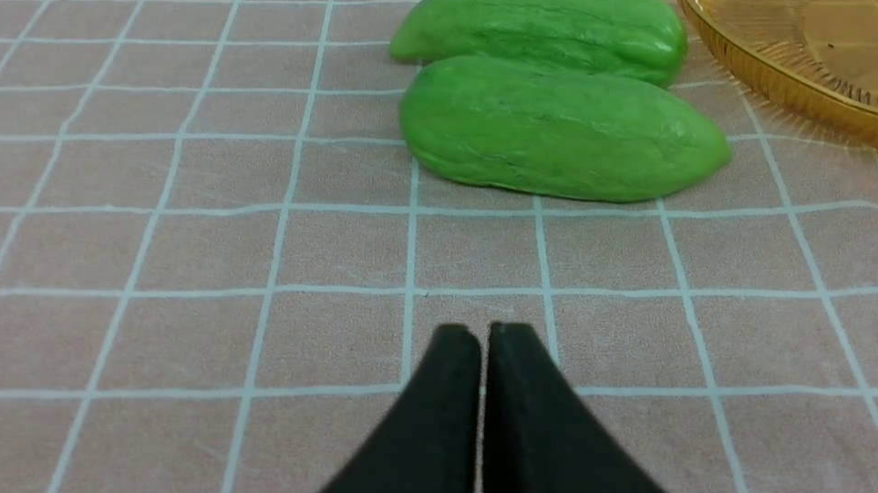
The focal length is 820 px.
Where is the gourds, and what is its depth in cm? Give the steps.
Position in the image: (541, 26)
Opposite edges: (409, 13), (685, 39)
Apparent size = √((685 − 409)² + (39 − 13)²) = 277 px
Real size ≈ 12.1 cm
Depth = focal length × real size ÷ apparent size = 820 × 12.1 ÷ 277 = 35.8 cm
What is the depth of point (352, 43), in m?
0.395
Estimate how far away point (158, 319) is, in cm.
27.0
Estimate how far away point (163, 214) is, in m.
0.306
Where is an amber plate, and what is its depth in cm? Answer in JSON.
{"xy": [865, 14], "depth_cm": 42.3}
